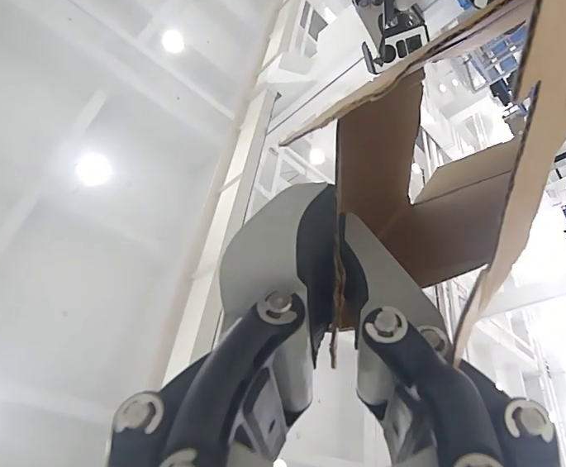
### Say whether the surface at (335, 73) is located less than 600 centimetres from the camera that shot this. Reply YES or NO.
NO

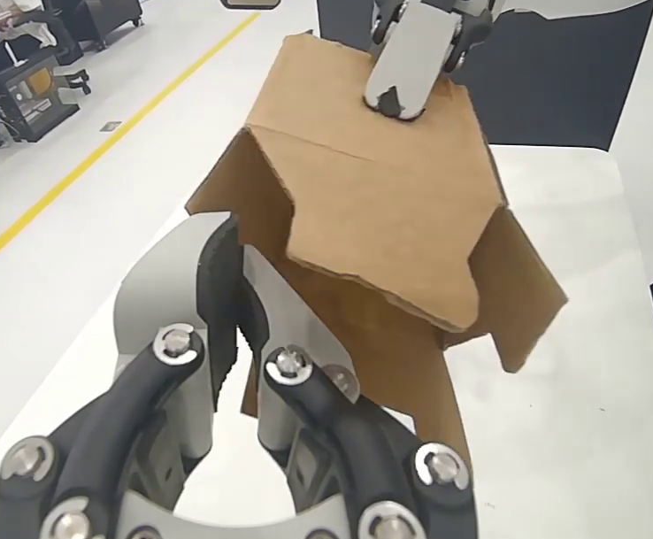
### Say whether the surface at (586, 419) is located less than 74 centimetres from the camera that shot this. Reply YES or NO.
YES

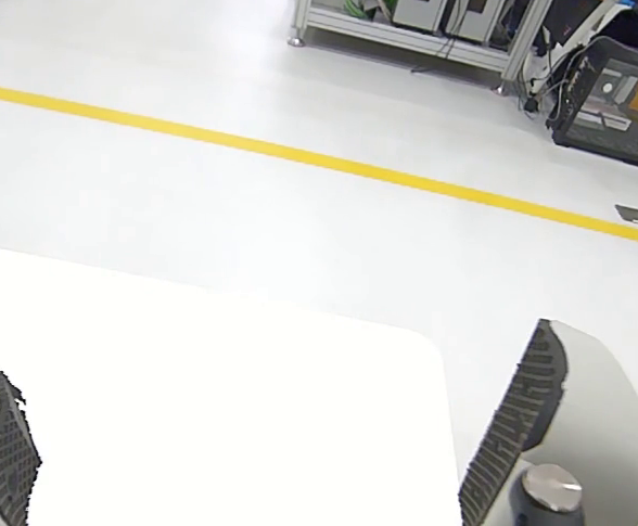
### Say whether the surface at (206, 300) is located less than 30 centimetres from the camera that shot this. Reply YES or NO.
NO

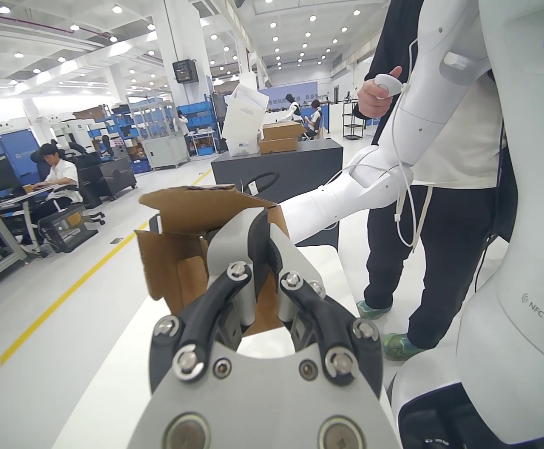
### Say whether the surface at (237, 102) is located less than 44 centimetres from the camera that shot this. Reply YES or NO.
NO

